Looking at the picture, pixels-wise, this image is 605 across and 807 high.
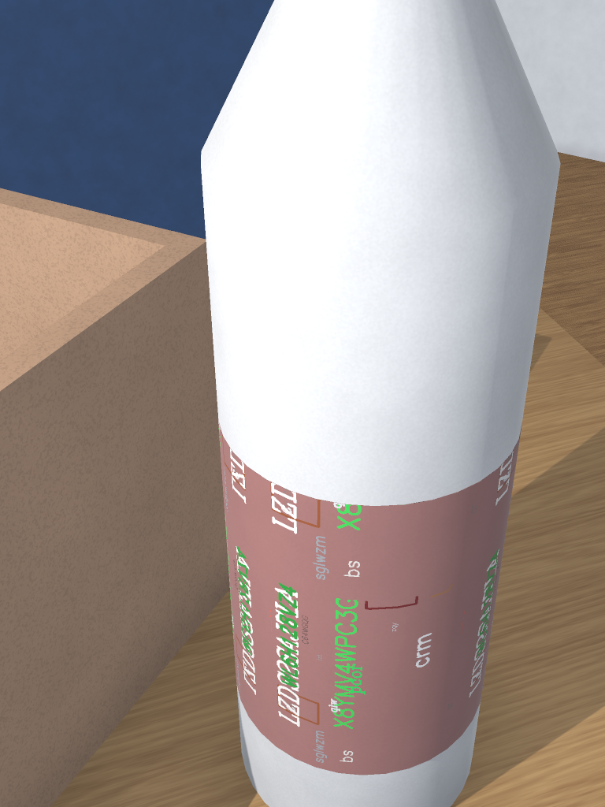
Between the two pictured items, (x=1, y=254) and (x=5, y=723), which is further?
(x=1, y=254)

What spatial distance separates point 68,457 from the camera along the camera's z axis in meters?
0.312

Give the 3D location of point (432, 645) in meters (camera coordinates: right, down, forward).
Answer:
(0.038, 0.071, 0.295)

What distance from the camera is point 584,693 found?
0.400 m

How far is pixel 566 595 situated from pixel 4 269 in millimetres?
274

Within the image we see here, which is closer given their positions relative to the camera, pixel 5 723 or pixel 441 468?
pixel 441 468

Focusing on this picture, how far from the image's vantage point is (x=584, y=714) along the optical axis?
1.285 ft

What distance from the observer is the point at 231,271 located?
9.46 inches

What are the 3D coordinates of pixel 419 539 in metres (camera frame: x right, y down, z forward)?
(0.031, 0.036, 0.267)

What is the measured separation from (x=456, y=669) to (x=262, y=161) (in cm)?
17.1

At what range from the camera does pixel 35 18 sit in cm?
210.1

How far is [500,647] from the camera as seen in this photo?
1.375ft

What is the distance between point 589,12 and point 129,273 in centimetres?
300.4

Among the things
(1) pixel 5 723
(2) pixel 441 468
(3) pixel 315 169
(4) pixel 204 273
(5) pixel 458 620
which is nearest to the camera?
(3) pixel 315 169

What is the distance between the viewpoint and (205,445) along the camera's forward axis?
390 mm

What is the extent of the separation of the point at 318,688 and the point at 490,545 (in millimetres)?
68

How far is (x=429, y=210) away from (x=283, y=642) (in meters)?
0.146

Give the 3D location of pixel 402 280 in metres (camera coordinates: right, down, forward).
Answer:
(0.022, -0.027, 0.221)

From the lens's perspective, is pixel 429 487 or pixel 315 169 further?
pixel 429 487

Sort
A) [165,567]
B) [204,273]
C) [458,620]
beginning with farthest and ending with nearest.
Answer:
1. [165,567]
2. [204,273]
3. [458,620]

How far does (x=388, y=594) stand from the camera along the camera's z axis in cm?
27.7

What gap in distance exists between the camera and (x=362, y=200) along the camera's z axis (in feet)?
0.699

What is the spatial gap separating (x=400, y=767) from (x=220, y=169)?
0.662 feet
